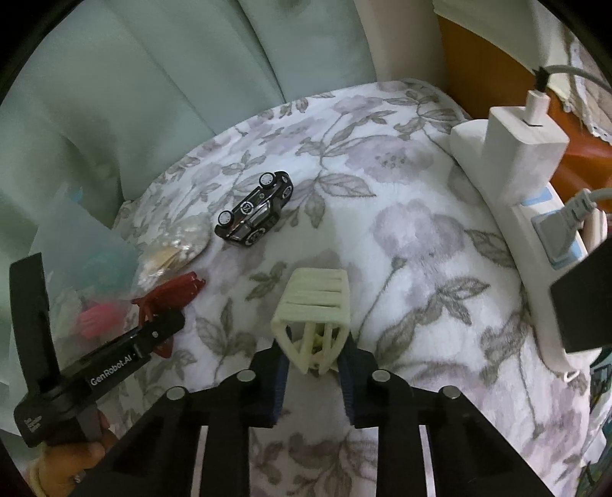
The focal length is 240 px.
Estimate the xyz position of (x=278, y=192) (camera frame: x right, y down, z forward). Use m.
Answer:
(-0.024, -0.058, 0.172)

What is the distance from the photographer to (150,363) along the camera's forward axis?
0.188 m

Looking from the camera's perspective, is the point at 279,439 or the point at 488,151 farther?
the point at 279,439

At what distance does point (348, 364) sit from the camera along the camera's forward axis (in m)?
0.088

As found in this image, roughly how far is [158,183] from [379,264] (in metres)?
0.422

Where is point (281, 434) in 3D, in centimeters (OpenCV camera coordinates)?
(-1.8, 10.3, 11.9)

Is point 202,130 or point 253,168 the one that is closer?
point 253,168

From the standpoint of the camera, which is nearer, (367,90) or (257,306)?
(257,306)

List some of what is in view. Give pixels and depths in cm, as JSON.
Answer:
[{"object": "cream hair clip", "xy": [313, 306], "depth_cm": 9.9}]

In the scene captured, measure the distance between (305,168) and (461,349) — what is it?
0.191 metres

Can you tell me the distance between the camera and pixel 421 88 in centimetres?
20.3

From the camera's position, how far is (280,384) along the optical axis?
0.082 meters

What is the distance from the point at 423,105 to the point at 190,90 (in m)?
0.284

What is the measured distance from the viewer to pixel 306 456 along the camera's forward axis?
10.8 centimetres

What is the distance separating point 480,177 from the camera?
0.111 m

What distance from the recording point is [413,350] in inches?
4.48

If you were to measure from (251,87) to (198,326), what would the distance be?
287 millimetres

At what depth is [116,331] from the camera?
22.6 cm
